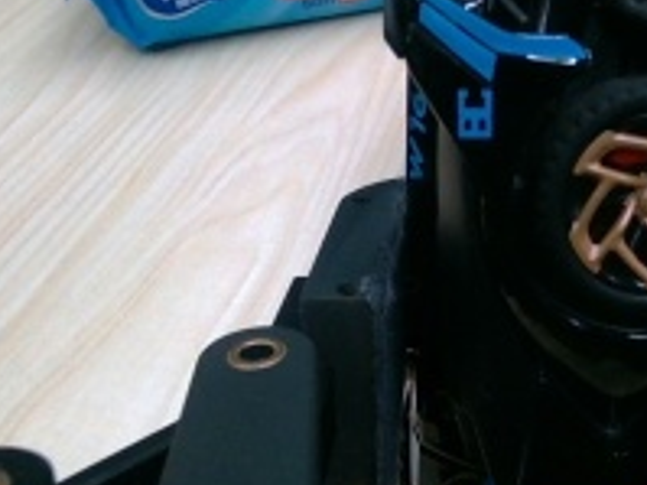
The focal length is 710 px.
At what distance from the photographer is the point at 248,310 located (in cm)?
21.9

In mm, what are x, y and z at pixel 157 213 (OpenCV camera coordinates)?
(-54, -10, 251)

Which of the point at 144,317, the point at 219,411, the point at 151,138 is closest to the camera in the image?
the point at 219,411

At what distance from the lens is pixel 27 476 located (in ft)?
0.21

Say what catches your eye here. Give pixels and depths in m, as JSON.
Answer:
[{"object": "toy car", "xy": [586, 190], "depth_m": 0.066}]

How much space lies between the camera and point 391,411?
81 mm

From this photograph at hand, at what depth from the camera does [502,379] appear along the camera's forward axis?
7.7 centimetres

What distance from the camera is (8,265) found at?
248 millimetres

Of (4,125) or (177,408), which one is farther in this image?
(4,125)

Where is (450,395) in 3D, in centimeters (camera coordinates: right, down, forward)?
(1.6, 1.9, 8.6)

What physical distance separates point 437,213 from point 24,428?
6.43 inches

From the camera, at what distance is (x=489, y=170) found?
2.75 inches

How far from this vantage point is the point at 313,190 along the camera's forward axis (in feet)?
0.80

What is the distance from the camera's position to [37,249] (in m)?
0.25

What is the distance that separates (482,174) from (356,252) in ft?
0.07

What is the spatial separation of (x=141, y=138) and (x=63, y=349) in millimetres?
88

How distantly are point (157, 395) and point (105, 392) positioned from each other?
0.58 inches

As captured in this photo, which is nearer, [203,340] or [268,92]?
[203,340]
